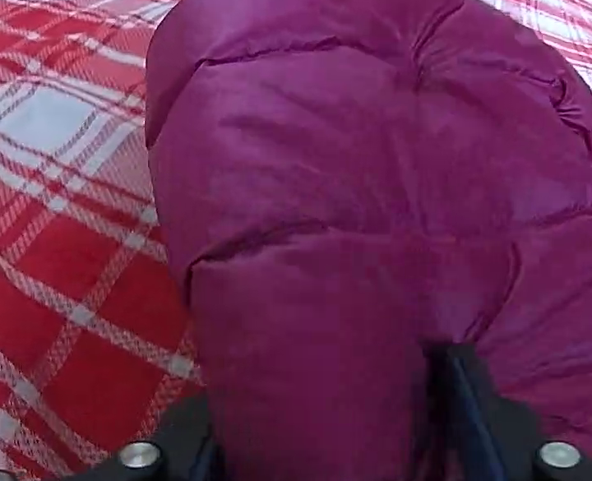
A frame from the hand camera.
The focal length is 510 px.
Q: How far back from the lens is the spot at pixel [100, 189]? Round it.
A: 8 in.
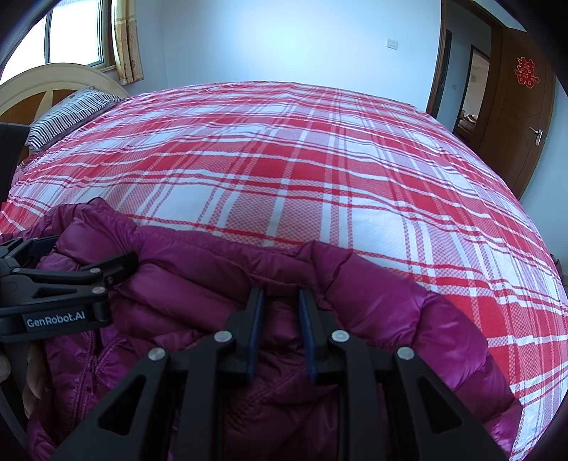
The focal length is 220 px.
Q: How far back from the lens is the spot at pixel [428, 199]? Round it.
A: 8 in.
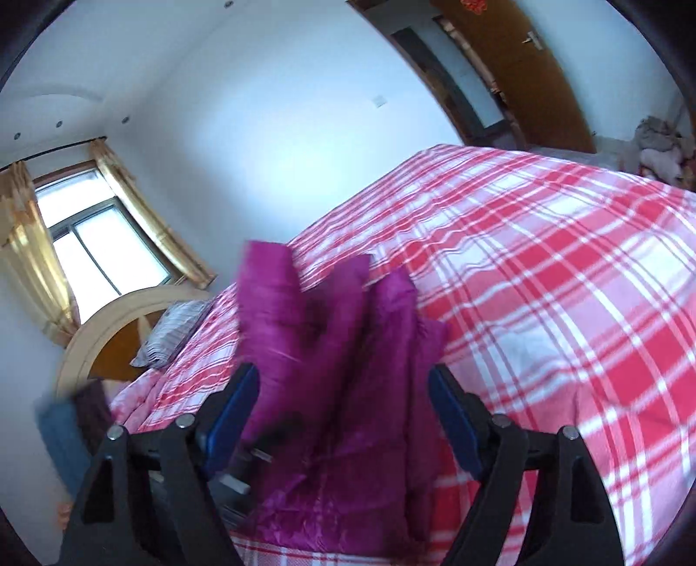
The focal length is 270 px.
Q: How far back from the lens is the spot at pixel [301, 185]? Round it.
A: 87 in.
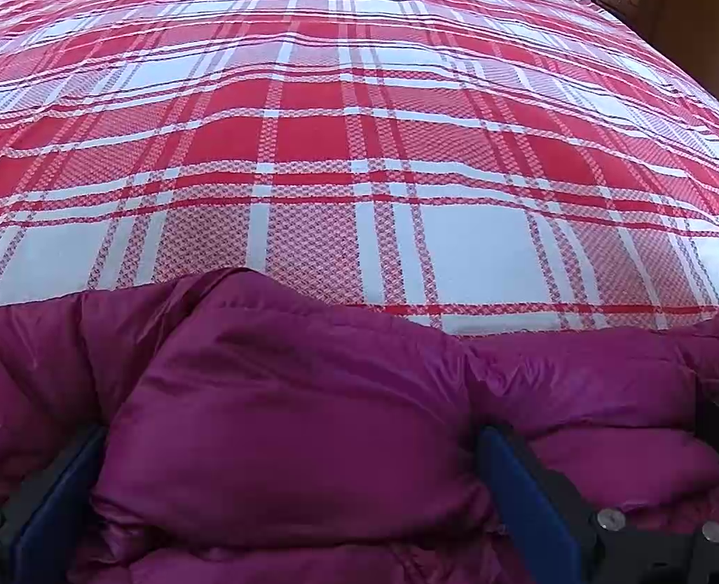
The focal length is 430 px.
Q: How far back from the lens is the spot at pixel [602, 498]? Round it.
A: 4 in.
